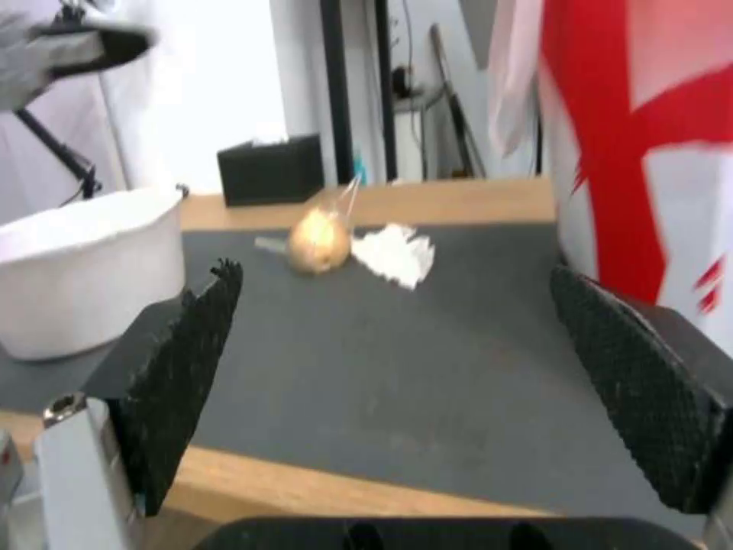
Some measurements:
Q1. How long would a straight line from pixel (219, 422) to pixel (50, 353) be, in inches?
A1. 9.6 inches

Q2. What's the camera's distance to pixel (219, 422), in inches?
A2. 12.1 inches

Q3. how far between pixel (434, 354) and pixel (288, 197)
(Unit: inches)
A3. 21.4 inches

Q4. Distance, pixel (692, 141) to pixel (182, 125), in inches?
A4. 40.9 inches

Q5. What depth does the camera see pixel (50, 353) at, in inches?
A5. 15.8 inches

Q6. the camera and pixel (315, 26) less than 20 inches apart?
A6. no

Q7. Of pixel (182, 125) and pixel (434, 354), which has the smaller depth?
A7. pixel (434, 354)

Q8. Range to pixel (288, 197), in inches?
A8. 31.4 inches

